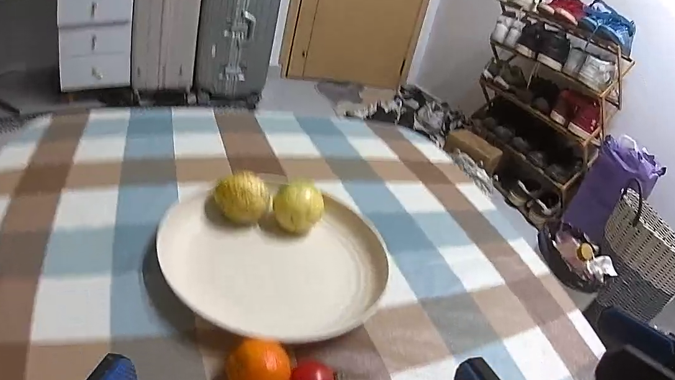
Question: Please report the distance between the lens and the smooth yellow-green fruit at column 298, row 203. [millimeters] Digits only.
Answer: 344

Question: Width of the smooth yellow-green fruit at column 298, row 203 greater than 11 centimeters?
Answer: No

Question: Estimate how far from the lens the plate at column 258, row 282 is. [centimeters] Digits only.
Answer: 31.5

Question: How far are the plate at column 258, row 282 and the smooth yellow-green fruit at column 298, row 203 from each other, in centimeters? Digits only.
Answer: 8.1

